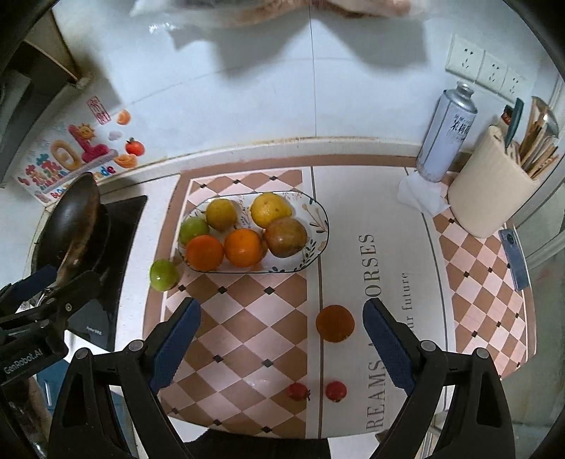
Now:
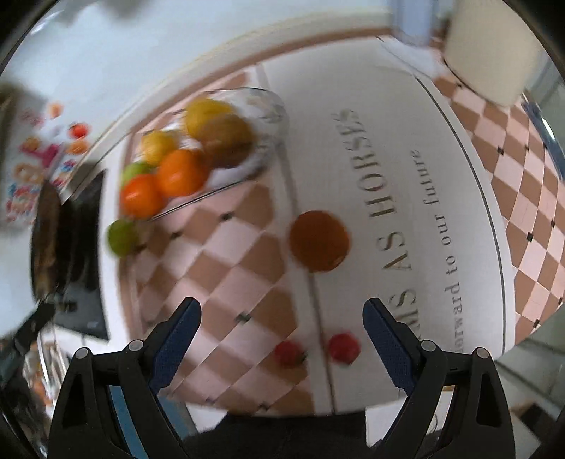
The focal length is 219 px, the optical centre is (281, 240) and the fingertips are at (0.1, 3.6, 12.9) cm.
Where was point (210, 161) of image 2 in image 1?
[266, 246]
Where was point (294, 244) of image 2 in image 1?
[318, 323]
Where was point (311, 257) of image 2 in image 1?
[327, 332]
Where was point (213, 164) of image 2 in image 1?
[267, 249]
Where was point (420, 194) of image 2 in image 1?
[401, 302]
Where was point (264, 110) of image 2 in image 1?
[314, 218]
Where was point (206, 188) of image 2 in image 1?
[259, 266]
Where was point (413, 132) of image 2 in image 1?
[407, 259]
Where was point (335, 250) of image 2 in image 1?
[343, 330]
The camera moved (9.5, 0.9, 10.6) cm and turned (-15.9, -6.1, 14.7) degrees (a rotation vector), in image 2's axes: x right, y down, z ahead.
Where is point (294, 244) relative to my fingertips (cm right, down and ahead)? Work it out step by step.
In image 1: (318, 323)
Lens distortion: too large to triangulate
Depth ≈ 19.0 cm
Right of the camera = (x − centre x) × depth ÷ focal length = (294 − 281) × 19.0 ÷ 219 = 1.1 cm
Down from the camera = (y − centre y) × depth ÷ focal length = (244 − 240) × 19.0 ÷ 219 = 0.3 cm
Offset = (right, down, depth) − fingertips = (1.1, 0.3, 19.0) − (0.1, 3.6, 12.9) = (1.0, -3.3, 6.1) cm
Is that point where the fingertips would close? no
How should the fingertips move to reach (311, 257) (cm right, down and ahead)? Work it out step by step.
In image 1: (327, 332)
Lens distortion: too large to triangulate
Depth ≈ 18.1 cm
Right of the camera ≈ 2.6 cm
Down from the camera ≈ 1.5 cm
Offset = (right, down, depth) − fingertips = (2.6, 1.5, 18.1) − (0.1, 3.6, 12.9) = (2.5, -2.1, 5.2) cm
Is that point where the fingertips would close? no
